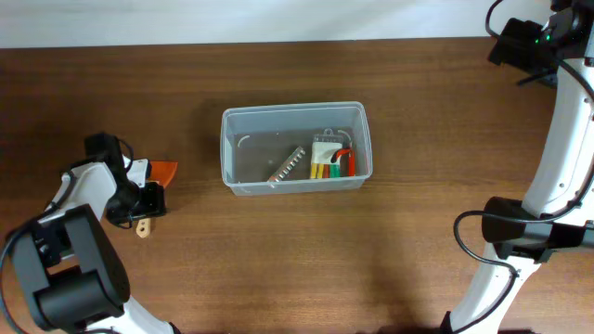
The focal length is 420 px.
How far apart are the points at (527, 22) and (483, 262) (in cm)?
35.2
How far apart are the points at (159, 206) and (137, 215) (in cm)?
4.3
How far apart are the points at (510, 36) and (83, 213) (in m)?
0.632
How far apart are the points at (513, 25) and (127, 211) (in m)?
0.729
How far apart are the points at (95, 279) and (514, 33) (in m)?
0.659
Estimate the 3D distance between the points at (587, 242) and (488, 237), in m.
0.118
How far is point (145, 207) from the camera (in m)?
0.833
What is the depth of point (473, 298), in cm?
63.7
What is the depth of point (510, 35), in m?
0.633
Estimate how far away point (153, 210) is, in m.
0.830
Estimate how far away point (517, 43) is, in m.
0.613
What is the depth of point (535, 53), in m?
0.569
